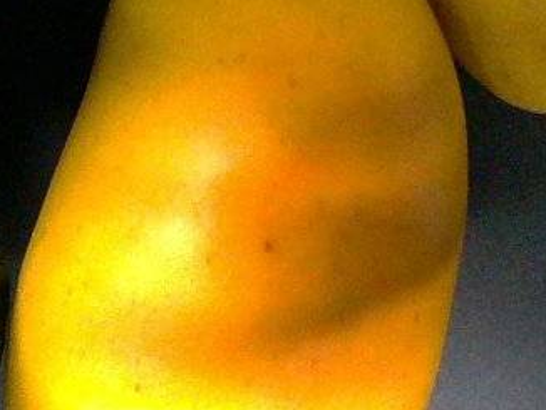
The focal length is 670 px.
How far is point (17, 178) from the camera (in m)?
0.137
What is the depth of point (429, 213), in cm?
8.4
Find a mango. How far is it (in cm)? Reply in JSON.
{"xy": [236, 153], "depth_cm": 7.7}
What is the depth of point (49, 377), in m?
0.078
